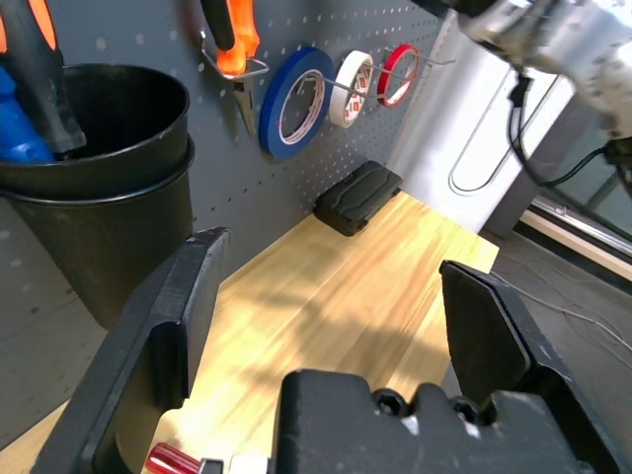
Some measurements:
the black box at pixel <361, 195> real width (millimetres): 85
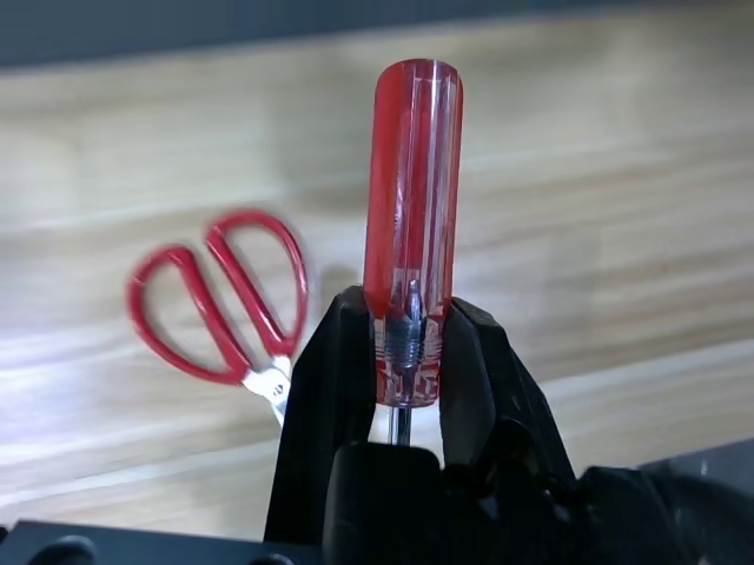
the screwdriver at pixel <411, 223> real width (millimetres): 24
